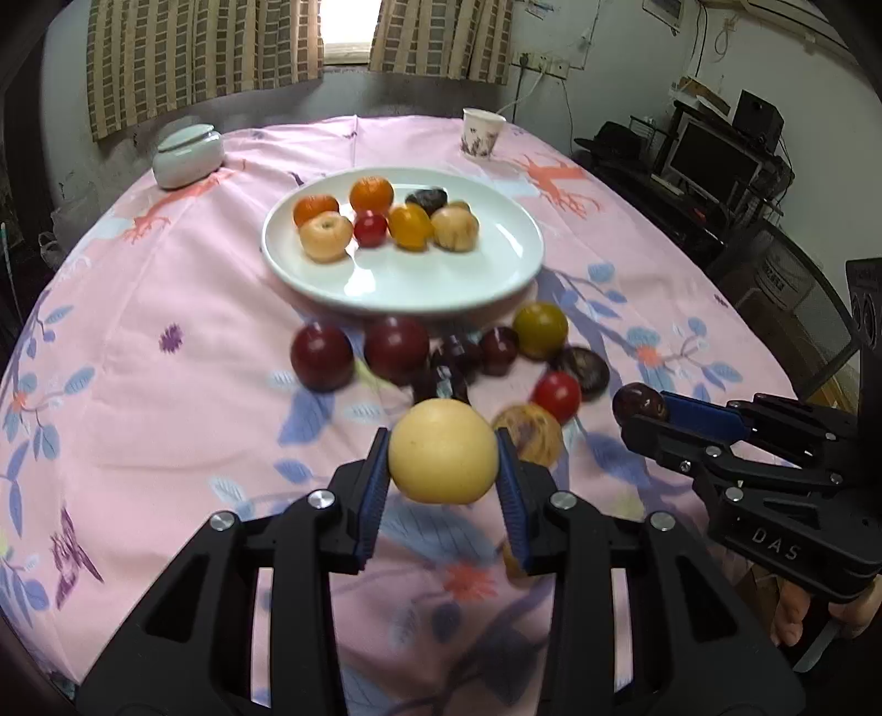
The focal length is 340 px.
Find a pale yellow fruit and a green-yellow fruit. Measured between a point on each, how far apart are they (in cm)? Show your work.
Pale yellow fruit: pixel (443, 451), depth ≈ 10.0 cm
Green-yellow fruit: pixel (540, 330), depth ≈ 22.0 cm
Gap in the image plane ≈ 7.9 cm
Depth gap = 22.0 − 10.0 = 12.0 cm
Distance = √(gap in the image plane² + depth gap²) = √(7.9² + 12.0²) = 14.4 cm
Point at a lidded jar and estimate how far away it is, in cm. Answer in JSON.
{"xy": [188, 154], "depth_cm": 36.0}
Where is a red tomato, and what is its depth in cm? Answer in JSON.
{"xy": [557, 396], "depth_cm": 19.1}
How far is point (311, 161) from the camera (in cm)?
45.0
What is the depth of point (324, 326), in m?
0.194
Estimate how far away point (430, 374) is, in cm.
18.7
